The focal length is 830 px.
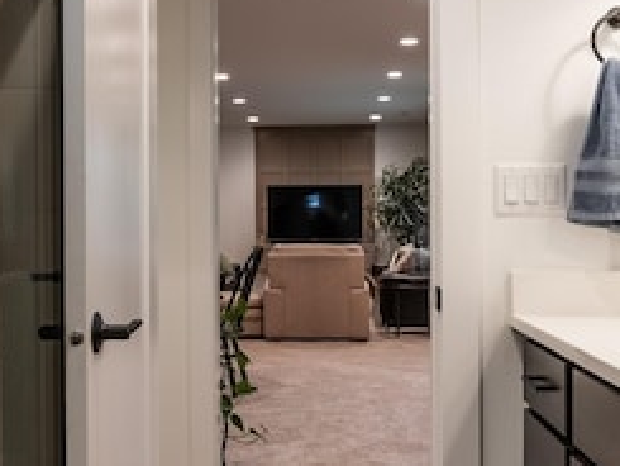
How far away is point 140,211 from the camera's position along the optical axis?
1.86 meters

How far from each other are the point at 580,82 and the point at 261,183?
9.57 m

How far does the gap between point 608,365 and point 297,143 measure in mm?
10280

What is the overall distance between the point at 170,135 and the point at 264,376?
3.11 meters

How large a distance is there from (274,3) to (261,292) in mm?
3989

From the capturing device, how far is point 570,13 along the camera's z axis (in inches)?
79.1

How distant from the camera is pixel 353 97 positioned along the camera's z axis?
9145 mm

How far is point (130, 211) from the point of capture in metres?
1.75

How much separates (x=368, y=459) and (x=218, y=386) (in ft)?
3.16

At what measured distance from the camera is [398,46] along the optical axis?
21.5ft

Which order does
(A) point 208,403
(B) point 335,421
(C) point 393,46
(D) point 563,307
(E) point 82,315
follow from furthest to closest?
1. (C) point 393,46
2. (B) point 335,421
3. (A) point 208,403
4. (D) point 563,307
5. (E) point 82,315

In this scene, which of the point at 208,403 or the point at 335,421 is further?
the point at 335,421

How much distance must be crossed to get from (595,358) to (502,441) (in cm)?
67

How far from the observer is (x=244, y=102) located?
9507 mm

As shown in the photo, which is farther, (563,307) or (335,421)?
(335,421)

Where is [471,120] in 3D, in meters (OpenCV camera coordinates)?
(0.39, -0.27, 2.00)

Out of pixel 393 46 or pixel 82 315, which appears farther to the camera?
pixel 393 46

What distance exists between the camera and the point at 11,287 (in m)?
1.92

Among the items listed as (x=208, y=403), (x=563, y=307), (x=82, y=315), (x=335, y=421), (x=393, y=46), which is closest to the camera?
(x=82, y=315)

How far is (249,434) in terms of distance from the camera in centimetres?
419

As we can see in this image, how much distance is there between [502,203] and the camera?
202 cm

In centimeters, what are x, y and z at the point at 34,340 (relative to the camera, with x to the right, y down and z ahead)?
(-64, 25, 194)

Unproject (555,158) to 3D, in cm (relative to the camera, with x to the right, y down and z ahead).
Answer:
(60, -18, 203)
